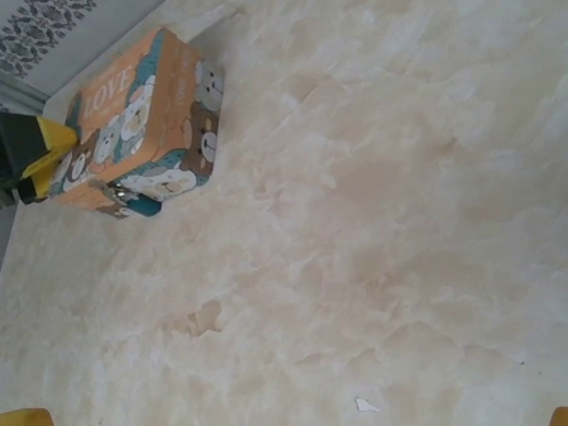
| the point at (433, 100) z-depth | 30 cm |
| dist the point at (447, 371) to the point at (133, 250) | 35 cm |
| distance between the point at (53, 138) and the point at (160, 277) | 16 cm |
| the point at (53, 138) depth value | 47 cm |
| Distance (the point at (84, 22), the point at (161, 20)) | 19 cm |
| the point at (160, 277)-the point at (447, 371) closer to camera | the point at (447, 371) |
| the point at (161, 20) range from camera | 64 cm |
